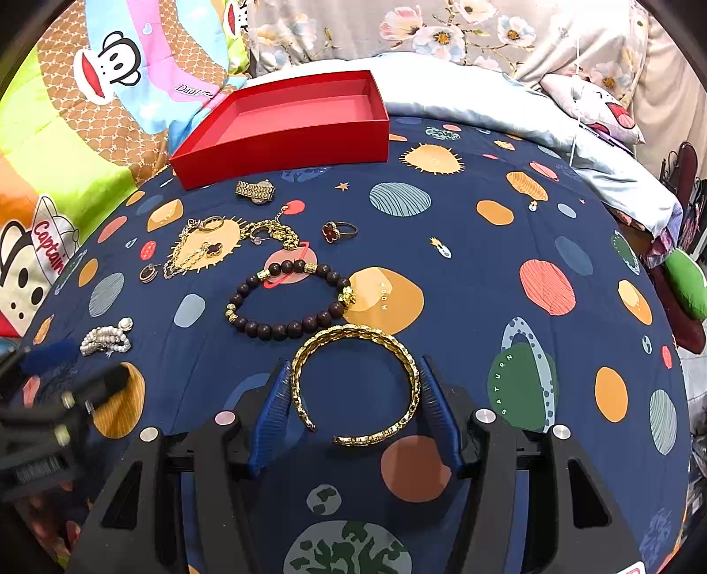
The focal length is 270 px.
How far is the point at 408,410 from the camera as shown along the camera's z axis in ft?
0.359

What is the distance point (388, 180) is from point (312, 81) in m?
0.289

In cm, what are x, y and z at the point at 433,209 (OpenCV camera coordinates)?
(6.2, -6.9, 20.1)

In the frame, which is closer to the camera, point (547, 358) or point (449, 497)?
point (449, 497)

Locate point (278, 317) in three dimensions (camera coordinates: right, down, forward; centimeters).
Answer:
(-4.2, 1.1, 14.6)

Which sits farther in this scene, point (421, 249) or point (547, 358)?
point (421, 249)

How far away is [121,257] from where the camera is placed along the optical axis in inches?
7.56

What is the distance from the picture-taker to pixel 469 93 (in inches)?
18.67

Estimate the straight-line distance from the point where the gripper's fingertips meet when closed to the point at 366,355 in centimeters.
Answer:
1.0

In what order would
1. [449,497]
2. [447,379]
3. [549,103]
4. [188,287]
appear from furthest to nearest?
1. [549,103]
2. [188,287]
3. [447,379]
4. [449,497]

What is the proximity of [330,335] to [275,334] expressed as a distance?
0.028 meters

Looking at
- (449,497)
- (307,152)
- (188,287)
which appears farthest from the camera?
(307,152)

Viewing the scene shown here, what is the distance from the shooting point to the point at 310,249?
0.180 metres

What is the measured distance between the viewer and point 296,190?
8.90 inches

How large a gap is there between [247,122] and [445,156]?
0.312 metres

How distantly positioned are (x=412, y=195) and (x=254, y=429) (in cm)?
20.3

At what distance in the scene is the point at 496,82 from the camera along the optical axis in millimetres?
699

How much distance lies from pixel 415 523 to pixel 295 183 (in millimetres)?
259

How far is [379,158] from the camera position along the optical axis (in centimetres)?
24.7

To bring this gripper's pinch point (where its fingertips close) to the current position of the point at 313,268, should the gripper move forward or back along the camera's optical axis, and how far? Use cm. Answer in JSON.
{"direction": "forward", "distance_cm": 3.2}

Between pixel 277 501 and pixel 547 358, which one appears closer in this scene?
pixel 277 501

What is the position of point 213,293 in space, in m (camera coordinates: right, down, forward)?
(-0.091, -0.003, 0.159)

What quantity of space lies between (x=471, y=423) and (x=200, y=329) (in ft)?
0.477

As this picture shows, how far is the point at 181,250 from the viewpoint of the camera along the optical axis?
190 millimetres

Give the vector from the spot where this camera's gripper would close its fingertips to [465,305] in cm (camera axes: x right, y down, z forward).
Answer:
(6.1, -3.2, 1.5)

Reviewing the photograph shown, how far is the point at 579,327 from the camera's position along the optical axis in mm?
129

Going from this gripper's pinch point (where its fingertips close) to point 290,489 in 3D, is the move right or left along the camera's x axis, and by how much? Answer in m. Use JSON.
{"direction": "left", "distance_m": 0.028}
